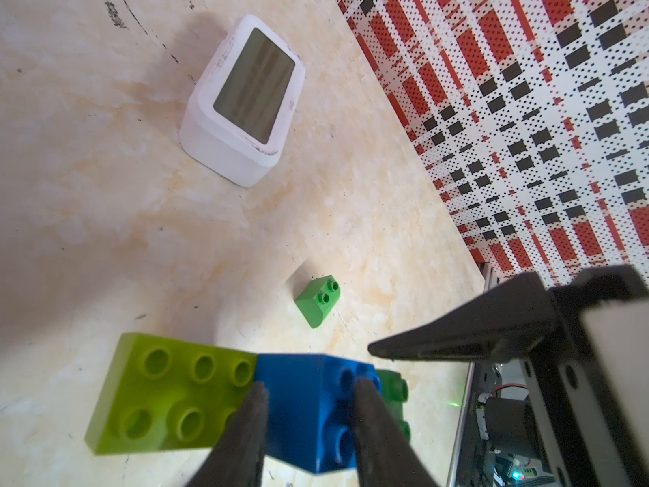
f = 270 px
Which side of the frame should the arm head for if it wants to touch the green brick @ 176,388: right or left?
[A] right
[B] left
B
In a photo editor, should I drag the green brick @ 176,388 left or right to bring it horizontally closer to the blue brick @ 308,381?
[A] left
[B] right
B
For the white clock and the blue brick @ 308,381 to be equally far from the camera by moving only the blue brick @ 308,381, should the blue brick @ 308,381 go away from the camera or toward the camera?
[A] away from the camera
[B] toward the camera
A
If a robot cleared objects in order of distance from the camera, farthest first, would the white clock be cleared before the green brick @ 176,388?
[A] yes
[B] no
A
